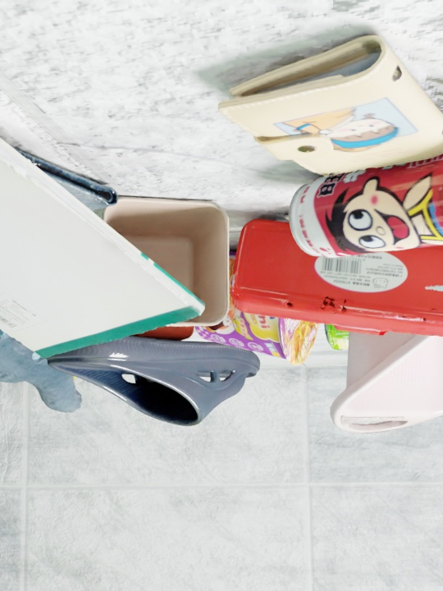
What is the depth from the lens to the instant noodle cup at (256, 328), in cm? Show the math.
Edge pixels: (195, 327), (307, 357)
Physical span parallel to the image plane ≈ 10.7 cm
Span in pixels = √((307 - 195)² + (357 - 327)²) = 116 px
Focal length ≈ 750 px
Distance = focal length · physical span / span in pixels = 750 · 10.7 / 116 = 69.2 cm
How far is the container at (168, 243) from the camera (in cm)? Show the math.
Edge pixels: (178, 199), (178, 326)
Physical span parallel to the image plane ≈ 9.8 cm
Span in pixels = 326 - 199 = 127 px
Distance = focal length · physical span / span in pixels = 750 · 9.8 / 127 = 57.9 cm
